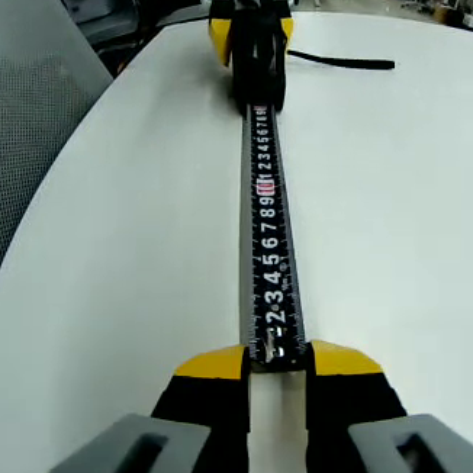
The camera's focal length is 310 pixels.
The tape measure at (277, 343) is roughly 3 centimetres across.
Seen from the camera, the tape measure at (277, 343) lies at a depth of 12 centimetres.
